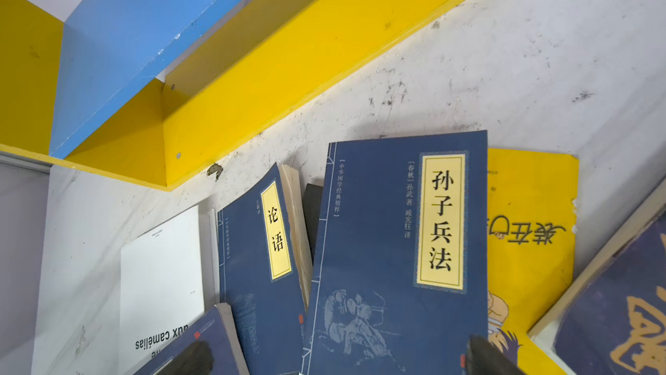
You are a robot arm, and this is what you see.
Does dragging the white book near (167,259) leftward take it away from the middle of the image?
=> Yes.
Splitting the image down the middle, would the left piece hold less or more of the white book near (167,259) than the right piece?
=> More.
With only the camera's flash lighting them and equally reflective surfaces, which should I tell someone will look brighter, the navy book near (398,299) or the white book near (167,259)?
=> The navy book.
